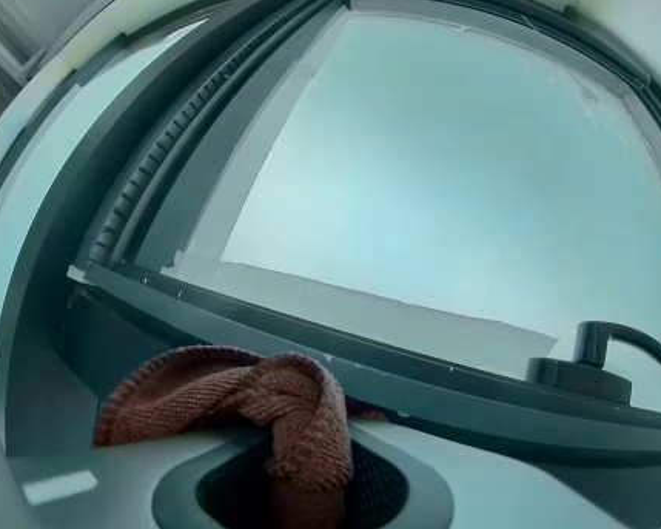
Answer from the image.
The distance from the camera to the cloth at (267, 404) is 2.7in.
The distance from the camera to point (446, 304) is 6.9in.
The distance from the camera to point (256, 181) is 9.6in.
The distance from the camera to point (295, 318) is 5.0in.
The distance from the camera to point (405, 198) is 8.5in.
